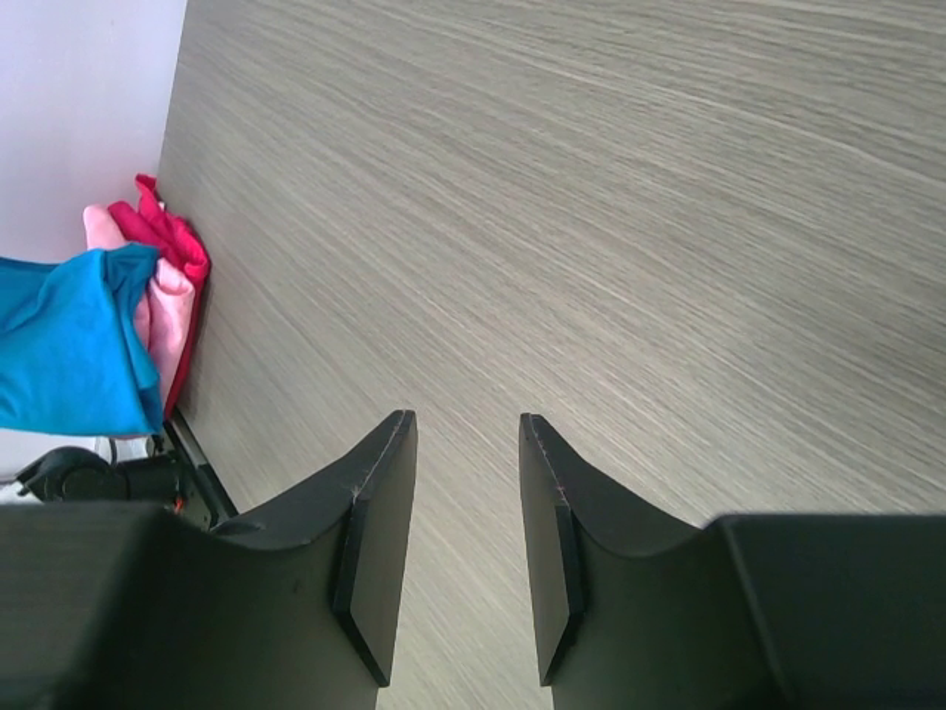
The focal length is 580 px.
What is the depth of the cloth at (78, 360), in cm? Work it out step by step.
Physical size ≈ 18.7 cm
Edges: (76, 258), (81, 434)
Size in pixels = sqrt((81 - 76)^2 + (434 - 258)^2) = 176 px
Distance from the camera = focal length * physical size / size in pixels = 580 * 18.7 / 176 = 61.6 cm
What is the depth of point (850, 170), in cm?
22.5
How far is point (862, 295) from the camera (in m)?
0.22
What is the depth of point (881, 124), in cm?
21.8
